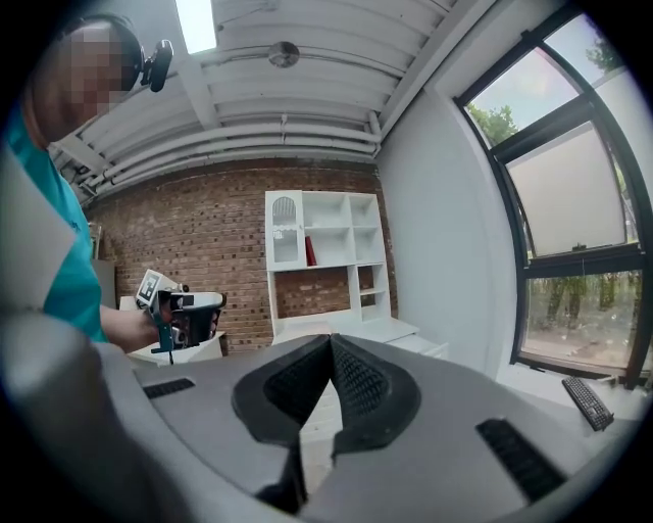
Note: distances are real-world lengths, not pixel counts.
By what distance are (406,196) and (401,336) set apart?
1.278 meters

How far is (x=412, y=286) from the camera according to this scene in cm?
142.5

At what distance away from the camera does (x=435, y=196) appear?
1059mm

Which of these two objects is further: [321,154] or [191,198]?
[321,154]

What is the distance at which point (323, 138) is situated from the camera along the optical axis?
135.3 centimetres

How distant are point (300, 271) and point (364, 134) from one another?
5.008 ft

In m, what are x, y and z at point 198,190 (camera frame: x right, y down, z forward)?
(-1.431, -0.777, 1.303)

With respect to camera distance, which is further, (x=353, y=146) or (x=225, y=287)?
(x=353, y=146)

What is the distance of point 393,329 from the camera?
3.386 feet

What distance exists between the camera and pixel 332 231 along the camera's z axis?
1.369 metres

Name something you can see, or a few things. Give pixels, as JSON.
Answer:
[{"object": "desk", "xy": [352, 332]}]

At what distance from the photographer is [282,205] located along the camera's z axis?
117.7 centimetres

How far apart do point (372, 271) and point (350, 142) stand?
139.4 cm

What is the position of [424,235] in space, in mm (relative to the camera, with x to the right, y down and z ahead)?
(845, -230, 1228)

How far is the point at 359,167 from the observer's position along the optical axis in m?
1.752

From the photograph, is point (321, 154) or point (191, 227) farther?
point (321, 154)

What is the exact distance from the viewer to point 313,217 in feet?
4.823

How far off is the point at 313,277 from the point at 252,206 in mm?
949
